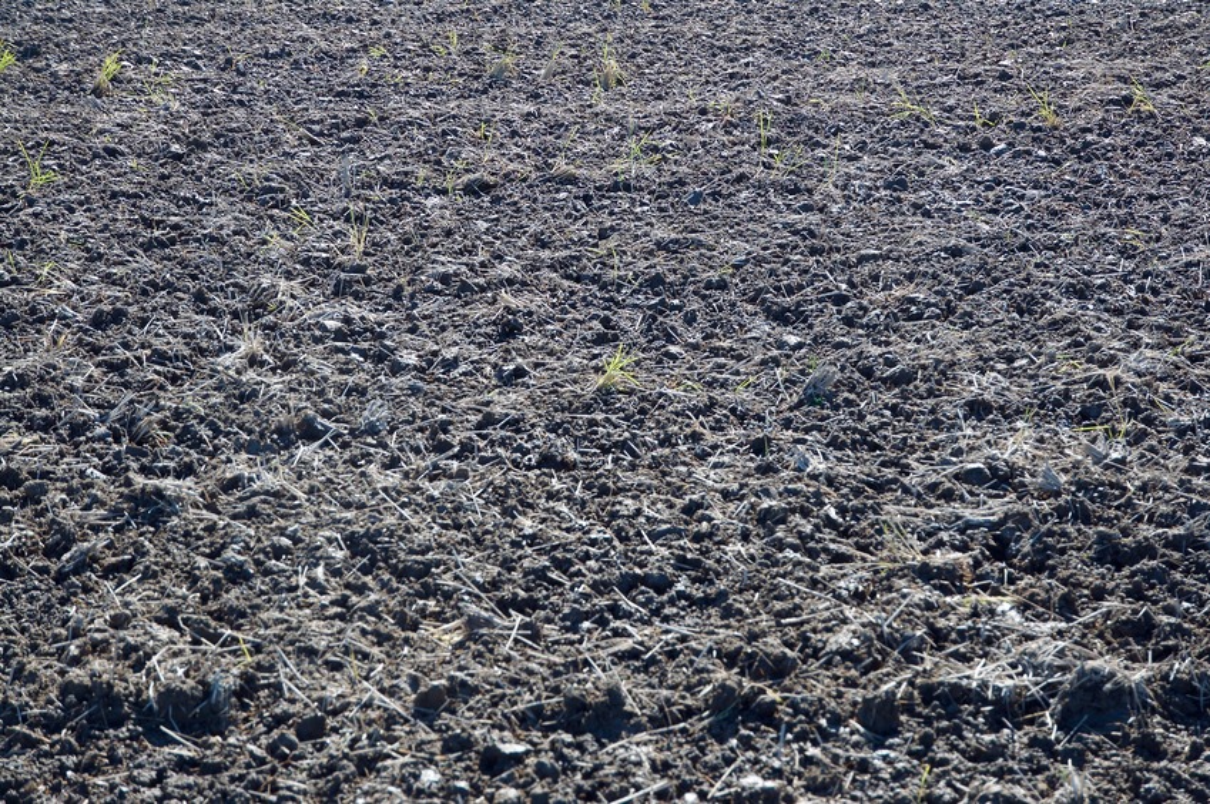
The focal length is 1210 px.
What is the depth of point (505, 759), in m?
2.184
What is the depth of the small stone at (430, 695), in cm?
228.7
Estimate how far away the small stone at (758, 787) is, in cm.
211.1
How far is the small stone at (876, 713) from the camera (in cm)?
224.0
